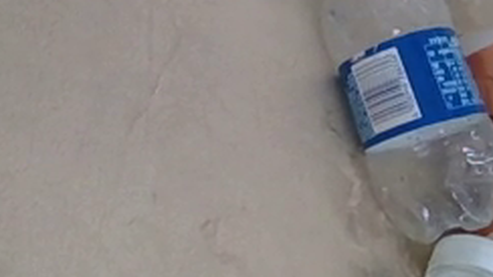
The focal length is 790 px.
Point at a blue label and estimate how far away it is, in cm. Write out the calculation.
Pixel: (409, 83)
Edges: (351, 104), (468, 65)
Apparent span = sqrt((468 - 351)^2 + (104 - 65)^2) = 123 px
Actual span ≈ 5.4 cm
Distance from the camera = focal length * actual span / apparent span = 790 * 5.4 / 123 = 34.7 cm
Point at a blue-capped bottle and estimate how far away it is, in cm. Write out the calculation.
Pixel: (441, 166)
Edges: (346, 99), (460, 50)
Apparent span = sqrt((460 - 346)^2 + (99 - 50)^2) = 124 px
Actual span ≈ 5.4 cm
Distance from the camera = focal length * actual span / apparent span = 790 * 5.4 / 124 = 34.4 cm
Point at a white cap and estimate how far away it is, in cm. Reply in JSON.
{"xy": [485, 255], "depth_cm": 34.6}
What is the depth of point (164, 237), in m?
0.30
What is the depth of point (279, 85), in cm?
36.4
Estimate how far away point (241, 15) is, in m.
0.37
